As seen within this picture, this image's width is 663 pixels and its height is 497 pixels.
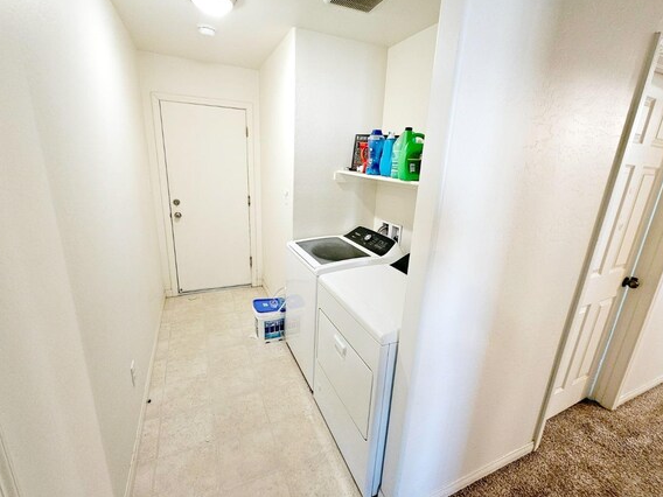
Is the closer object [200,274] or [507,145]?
[507,145]

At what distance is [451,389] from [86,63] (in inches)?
81.0

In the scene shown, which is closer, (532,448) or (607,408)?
(532,448)

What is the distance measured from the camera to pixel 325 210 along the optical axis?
252cm

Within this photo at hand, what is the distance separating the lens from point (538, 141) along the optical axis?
1.04 meters

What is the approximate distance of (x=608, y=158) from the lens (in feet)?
4.03

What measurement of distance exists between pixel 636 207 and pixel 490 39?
145 cm

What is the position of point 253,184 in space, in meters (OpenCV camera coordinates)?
(-0.83, -0.67, 3.37)

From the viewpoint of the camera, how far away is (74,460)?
890 millimetres

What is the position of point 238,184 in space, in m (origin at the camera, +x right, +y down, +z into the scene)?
(-0.97, -0.66, 3.31)

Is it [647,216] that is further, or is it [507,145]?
[647,216]

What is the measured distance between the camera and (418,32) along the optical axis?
202cm

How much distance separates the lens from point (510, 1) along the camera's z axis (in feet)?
2.80

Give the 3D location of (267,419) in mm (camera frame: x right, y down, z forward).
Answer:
(-379, 1023, 1850)

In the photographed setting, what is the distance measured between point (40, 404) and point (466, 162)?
128cm

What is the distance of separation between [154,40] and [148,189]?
1152 millimetres

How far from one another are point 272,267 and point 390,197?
4.59 feet

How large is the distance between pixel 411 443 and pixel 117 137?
218 centimetres

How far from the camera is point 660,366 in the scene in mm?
2129

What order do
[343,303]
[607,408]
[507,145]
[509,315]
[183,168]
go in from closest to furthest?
[507,145], [509,315], [343,303], [607,408], [183,168]

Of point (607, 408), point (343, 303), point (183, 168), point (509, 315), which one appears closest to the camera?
point (509, 315)

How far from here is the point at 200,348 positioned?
249cm

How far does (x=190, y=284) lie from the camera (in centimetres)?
341
